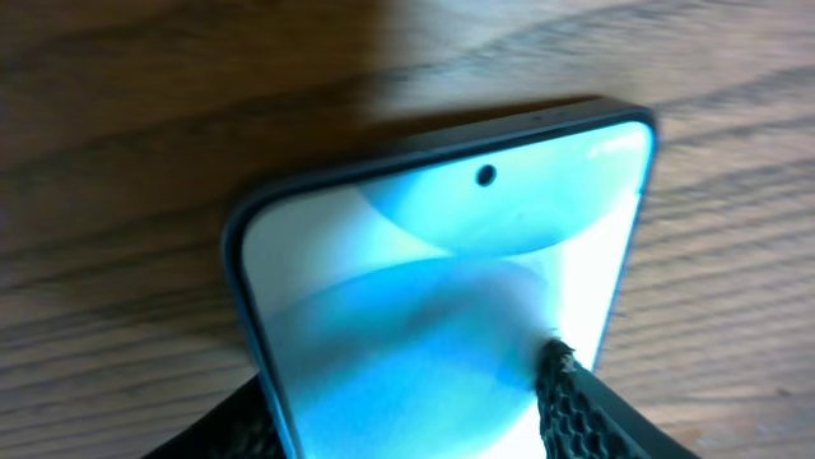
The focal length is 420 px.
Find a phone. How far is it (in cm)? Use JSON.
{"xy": [420, 259], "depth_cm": 7.3}
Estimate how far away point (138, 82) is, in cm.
6.3
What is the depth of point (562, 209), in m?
0.08
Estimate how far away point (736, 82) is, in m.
0.08
